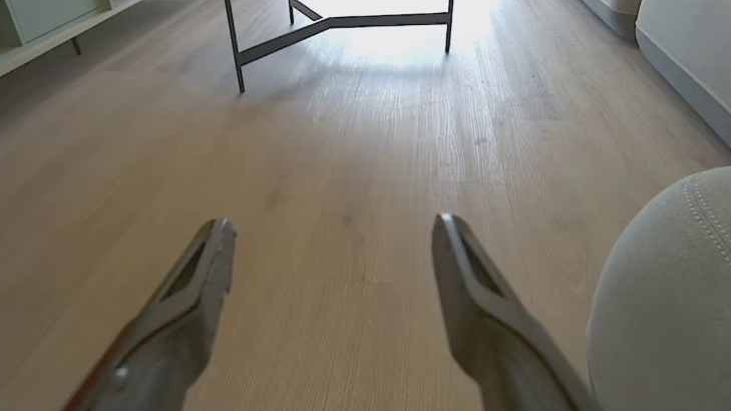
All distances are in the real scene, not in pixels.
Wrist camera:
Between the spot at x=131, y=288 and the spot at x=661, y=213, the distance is 75.2 cm.
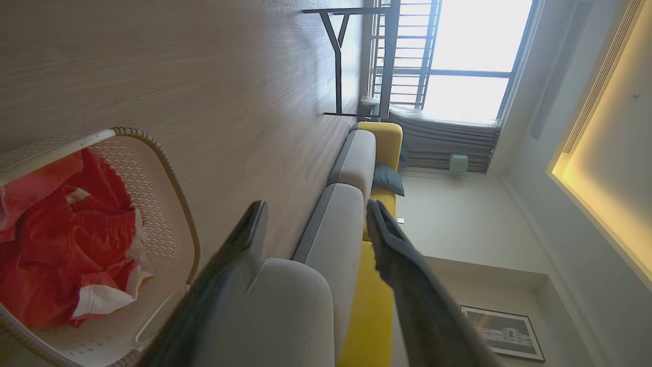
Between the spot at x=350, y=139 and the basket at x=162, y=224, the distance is 231.8 cm.
